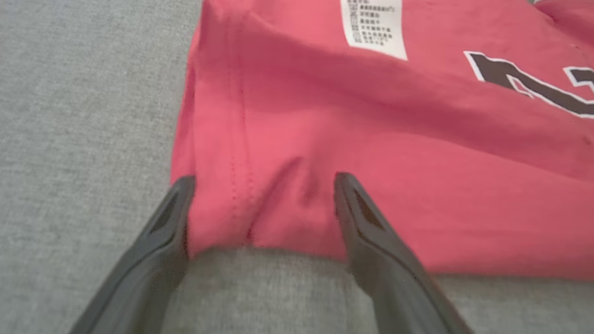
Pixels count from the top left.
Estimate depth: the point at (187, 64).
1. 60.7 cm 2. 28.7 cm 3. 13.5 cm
3
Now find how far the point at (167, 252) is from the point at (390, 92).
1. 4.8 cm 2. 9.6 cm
2
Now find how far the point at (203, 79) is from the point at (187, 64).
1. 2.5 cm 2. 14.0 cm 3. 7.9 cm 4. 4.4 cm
1
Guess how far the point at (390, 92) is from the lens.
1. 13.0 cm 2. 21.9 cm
1
